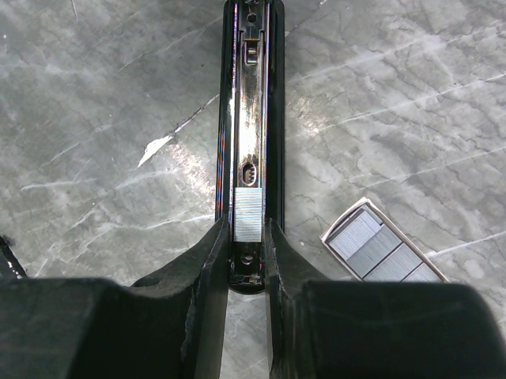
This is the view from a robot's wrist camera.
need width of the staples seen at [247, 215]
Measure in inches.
0.5 in
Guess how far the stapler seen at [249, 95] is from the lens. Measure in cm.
14.0 cm
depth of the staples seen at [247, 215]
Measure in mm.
138 mm
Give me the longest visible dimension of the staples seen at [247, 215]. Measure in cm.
2.4 cm
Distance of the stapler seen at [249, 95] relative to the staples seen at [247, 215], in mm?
54 mm
